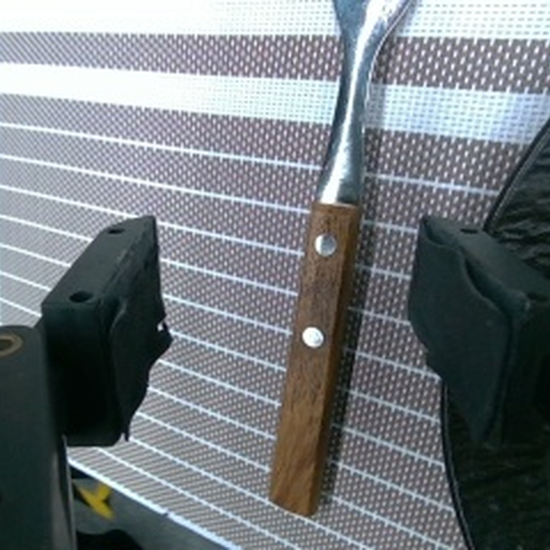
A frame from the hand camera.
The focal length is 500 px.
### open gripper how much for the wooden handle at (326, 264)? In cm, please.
The wooden handle at (326, 264): about 1.4 centimetres.

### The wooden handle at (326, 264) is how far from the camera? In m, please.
About 0.138 metres.

